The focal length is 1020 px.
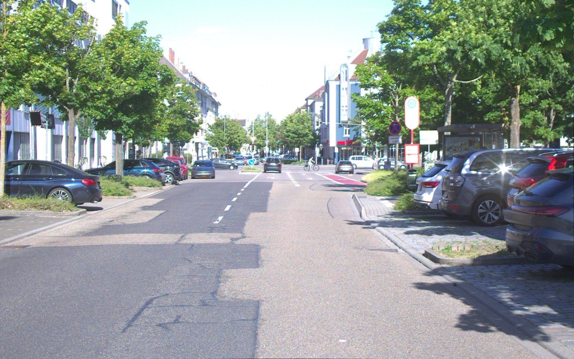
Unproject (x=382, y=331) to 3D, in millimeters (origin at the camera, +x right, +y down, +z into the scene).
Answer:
(855, 1356, 8987)

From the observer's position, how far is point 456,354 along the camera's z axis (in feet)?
26.6

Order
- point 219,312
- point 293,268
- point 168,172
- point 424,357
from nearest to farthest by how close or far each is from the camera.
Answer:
1. point 424,357
2. point 219,312
3. point 293,268
4. point 168,172

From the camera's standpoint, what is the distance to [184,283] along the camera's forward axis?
39.3 feet

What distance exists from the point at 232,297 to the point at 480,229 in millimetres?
10402

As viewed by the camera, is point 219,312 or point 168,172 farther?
point 168,172

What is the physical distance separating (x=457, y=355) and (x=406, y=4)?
31393 mm

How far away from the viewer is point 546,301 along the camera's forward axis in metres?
10.8

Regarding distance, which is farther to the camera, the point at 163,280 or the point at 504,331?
the point at 163,280

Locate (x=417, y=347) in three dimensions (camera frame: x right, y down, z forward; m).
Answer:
(1.08, 1.38, 8.32)

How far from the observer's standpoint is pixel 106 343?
8.24 meters

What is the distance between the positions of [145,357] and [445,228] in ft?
45.3

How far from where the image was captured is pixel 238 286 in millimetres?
11864

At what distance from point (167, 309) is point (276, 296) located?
144 centimetres

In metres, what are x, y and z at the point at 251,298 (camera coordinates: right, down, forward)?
(-0.36, 1.31, 10.98)

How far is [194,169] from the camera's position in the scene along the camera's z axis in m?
73.7

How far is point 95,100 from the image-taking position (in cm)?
3878

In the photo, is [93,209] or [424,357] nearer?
[424,357]

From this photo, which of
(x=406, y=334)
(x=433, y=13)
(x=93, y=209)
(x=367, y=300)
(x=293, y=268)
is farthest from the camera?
(x=433, y=13)

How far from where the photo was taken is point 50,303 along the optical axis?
1040 cm

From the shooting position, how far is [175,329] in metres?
9.03

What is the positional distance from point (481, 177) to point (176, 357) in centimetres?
1465

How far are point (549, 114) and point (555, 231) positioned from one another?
1497 inches
